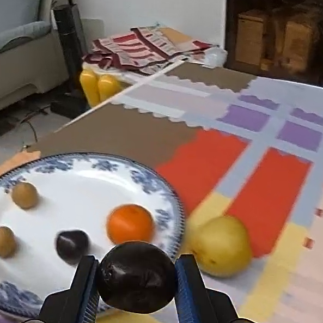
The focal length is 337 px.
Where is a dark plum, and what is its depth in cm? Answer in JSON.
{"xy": [138, 276], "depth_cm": 10.6}
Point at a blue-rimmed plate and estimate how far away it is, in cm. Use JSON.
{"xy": [1, 298], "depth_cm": 23.1}
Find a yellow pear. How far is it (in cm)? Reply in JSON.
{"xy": [222, 245], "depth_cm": 23.7}
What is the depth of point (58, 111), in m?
2.100
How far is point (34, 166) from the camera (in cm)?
37.5
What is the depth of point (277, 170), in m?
0.368
